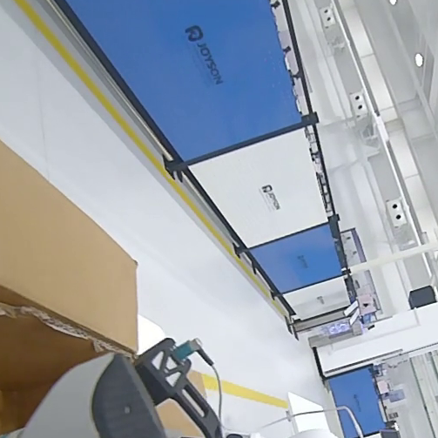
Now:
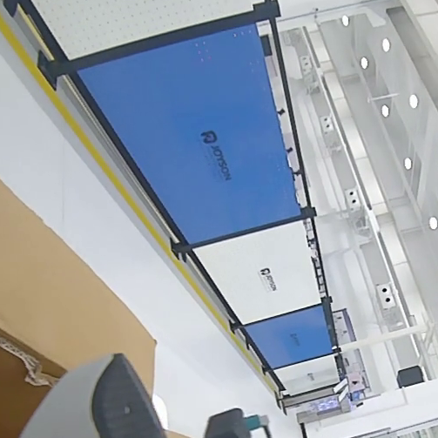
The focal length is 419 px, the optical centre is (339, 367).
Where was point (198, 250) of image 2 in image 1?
[193, 167]
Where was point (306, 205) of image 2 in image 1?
[307, 112]
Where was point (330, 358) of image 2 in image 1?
[340, 280]
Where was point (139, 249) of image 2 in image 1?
[130, 169]
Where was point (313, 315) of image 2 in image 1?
[320, 235]
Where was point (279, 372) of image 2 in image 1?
[289, 296]
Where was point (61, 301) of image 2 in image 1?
[7, 216]
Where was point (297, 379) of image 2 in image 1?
[307, 303]
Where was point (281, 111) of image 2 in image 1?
[275, 3]
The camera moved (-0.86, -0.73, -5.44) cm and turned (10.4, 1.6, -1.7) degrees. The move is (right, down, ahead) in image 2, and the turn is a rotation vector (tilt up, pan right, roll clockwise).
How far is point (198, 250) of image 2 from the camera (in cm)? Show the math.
In image 1: (193, 167)
Lens distortion: too large to triangulate
Estimated depth ≈ 329.3 cm
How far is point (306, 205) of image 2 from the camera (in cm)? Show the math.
In image 1: (307, 112)
Lens distortion: too large to triangulate
Estimated depth ≈ 318.7 cm
